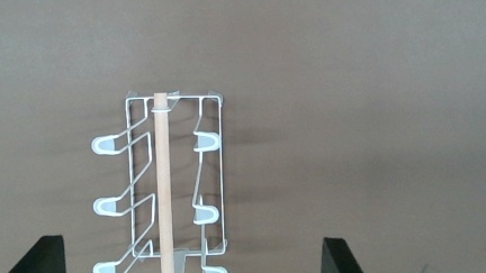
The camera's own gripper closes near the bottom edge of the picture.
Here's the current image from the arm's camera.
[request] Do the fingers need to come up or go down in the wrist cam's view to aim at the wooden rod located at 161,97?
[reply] Up.
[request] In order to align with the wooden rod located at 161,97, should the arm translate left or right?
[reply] Left.
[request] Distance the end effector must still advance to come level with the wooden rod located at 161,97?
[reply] Roughly 28.2 cm.
